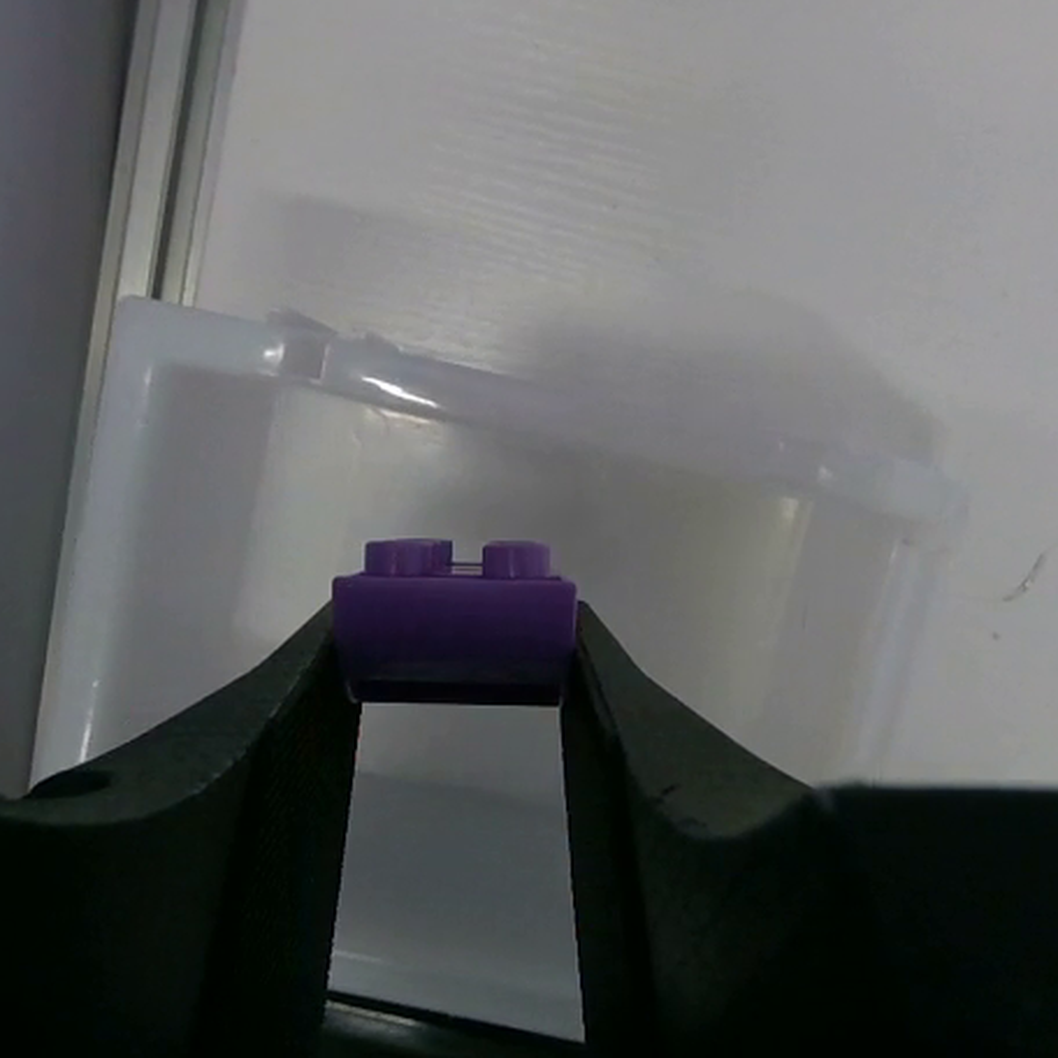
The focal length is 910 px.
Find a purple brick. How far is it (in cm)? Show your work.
Pixel: (458, 602)
Edges: (332, 618), (573, 624)
Span in pixels = √((573 - 332)² + (624 - 618)²) = 241 px
True span ≈ 3.2 cm
Distance from the camera = focal length × true span / span in pixels = 910 × 3.2 / 241 = 12.1 cm
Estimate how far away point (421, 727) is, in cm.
24.5
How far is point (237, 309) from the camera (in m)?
0.239
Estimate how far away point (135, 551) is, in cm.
17.0
